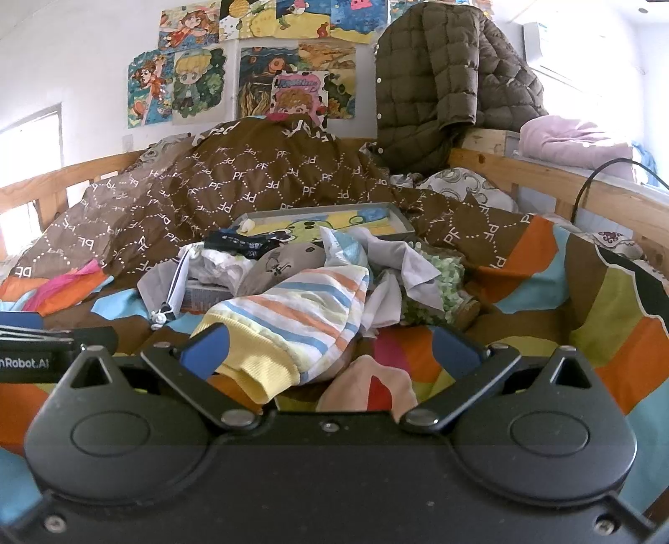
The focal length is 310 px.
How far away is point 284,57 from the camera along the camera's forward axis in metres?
1.149

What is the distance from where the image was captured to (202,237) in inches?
22.47

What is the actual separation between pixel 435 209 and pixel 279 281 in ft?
1.453

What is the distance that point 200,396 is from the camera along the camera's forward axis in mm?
60

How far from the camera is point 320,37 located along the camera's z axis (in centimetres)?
112.9

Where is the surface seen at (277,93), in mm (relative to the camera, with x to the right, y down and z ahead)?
(-241, -699, 1197)

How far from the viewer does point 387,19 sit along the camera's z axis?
43.91 inches

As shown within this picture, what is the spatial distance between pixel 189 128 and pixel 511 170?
4.179 feet

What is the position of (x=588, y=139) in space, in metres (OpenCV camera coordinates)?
(0.536, -0.246, 0.453)

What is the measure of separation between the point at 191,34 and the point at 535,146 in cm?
142.1

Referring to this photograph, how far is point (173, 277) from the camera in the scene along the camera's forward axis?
358 mm

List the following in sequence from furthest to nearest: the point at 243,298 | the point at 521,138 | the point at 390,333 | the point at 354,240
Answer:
the point at 521,138 > the point at 354,240 > the point at 390,333 > the point at 243,298

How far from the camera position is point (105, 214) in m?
0.514

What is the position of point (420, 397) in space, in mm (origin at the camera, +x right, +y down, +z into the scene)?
(79, 129, 255)

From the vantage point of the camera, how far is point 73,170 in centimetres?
59.9

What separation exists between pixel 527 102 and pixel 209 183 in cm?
98.9

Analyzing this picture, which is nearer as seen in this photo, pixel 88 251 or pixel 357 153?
pixel 88 251

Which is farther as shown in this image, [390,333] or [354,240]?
[354,240]

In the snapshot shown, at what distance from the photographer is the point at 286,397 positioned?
259mm

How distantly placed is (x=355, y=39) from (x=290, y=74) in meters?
0.336

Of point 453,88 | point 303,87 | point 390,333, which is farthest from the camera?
point 303,87

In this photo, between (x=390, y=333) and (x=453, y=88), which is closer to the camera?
(x=390, y=333)

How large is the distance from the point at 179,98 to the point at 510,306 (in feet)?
4.759
